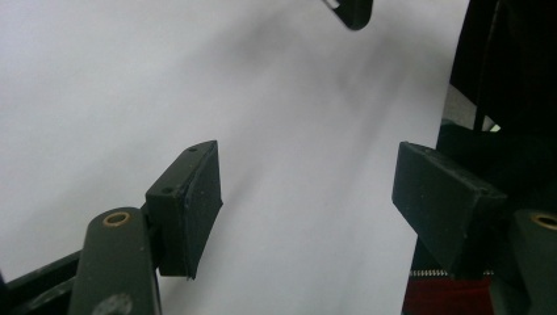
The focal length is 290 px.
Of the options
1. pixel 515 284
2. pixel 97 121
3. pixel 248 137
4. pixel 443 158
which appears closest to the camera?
pixel 515 284

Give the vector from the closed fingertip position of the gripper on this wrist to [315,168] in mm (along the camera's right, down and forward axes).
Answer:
(14, 5, 75)

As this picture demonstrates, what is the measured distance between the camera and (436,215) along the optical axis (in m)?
0.082

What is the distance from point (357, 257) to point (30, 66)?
206 mm

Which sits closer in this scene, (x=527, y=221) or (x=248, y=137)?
(x=527, y=221)

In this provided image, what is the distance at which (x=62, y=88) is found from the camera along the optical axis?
0.145m

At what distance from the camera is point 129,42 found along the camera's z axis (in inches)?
6.77

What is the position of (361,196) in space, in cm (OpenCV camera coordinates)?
(5.6, 2.6, 19.2)

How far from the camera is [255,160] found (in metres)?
0.172

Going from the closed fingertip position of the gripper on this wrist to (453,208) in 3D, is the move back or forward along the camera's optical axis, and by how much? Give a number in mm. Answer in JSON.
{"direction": "back", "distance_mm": 36}

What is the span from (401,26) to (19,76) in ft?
1.078

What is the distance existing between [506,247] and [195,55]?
185 mm

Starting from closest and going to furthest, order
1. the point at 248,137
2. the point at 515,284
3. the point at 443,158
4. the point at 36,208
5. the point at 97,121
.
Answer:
the point at 515,284
the point at 443,158
the point at 36,208
the point at 97,121
the point at 248,137

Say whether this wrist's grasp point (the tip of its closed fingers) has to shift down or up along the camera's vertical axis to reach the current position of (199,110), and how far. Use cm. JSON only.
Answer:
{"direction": "up", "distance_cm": 3.0}

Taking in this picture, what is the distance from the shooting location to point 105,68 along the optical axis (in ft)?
0.522

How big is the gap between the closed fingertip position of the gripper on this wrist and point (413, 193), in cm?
4.0

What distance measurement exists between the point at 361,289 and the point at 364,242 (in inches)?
1.09

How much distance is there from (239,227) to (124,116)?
86 mm

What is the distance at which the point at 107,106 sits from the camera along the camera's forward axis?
0.495 feet

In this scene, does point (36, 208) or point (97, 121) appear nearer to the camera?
point (36, 208)

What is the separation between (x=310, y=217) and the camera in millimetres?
170

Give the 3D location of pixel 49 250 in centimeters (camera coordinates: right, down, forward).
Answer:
(-9.5, 3.8, 11.7)

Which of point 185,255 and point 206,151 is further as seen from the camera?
point 206,151

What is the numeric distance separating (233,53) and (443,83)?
224mm

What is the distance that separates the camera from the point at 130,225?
0.065 metres

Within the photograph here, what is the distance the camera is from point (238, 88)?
18.9cm

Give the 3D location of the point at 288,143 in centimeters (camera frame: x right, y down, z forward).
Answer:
(0.6, -0.9, 18.7)
